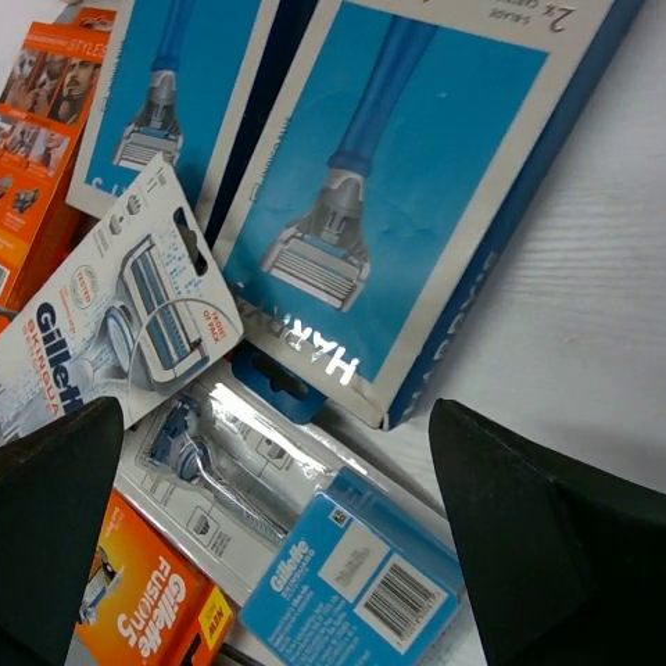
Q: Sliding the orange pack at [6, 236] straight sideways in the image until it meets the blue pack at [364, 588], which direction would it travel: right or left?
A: Right
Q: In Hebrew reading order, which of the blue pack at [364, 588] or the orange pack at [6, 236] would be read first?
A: The blue pack
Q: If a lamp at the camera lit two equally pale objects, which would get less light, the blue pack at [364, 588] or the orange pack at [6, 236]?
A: The orange pack
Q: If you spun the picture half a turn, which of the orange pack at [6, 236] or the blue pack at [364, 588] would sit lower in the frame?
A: The orange pack
